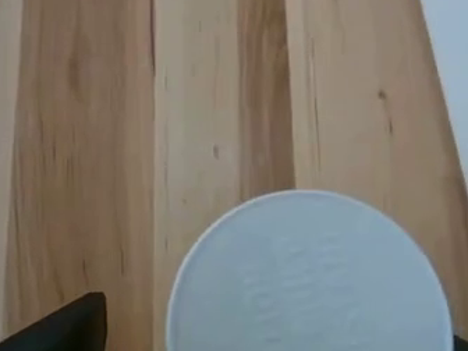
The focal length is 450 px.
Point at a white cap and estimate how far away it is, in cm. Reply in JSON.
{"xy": [311, 337], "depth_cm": 7.4}
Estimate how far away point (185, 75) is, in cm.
15.3
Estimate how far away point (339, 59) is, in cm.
15.7
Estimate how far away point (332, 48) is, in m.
0.157
